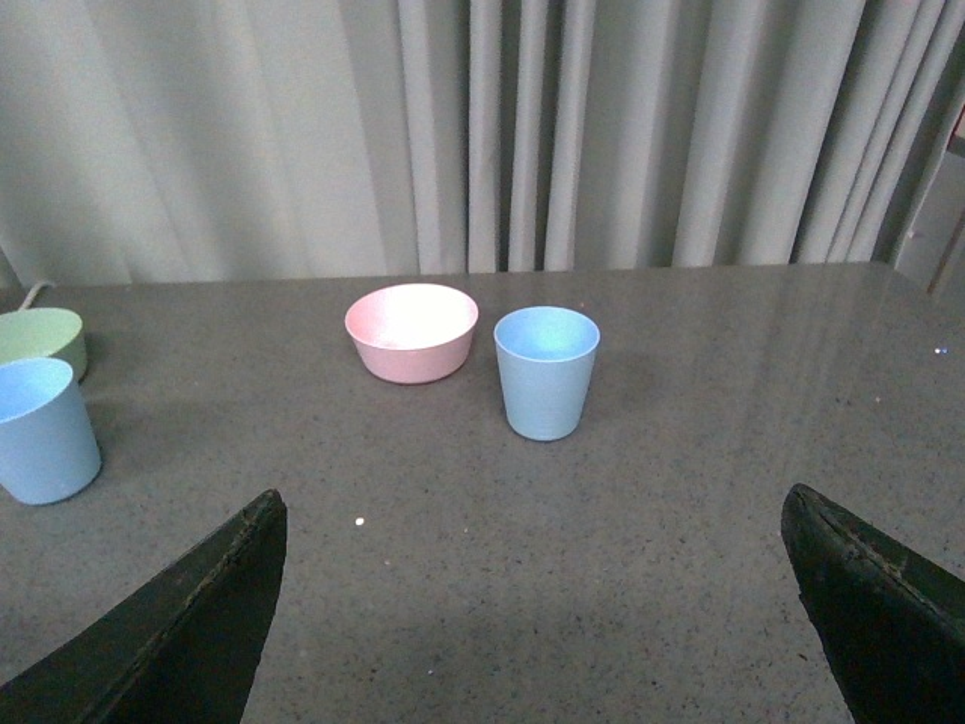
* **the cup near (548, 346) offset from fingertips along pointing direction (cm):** 34.1
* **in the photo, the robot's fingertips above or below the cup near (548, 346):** below
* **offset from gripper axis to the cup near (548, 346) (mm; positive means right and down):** 42, 150
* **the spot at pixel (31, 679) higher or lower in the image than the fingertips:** lower
